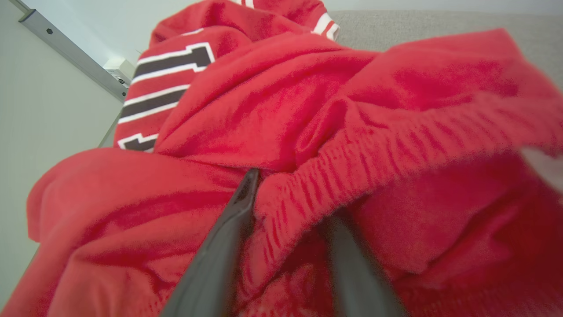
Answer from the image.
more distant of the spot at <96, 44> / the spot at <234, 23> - the spot at <96, 44>
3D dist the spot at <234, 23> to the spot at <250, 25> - 0.5 inches
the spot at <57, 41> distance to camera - 20.5 inches
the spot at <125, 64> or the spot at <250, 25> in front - the spot at <250, 25>
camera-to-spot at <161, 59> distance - 5.2 inches
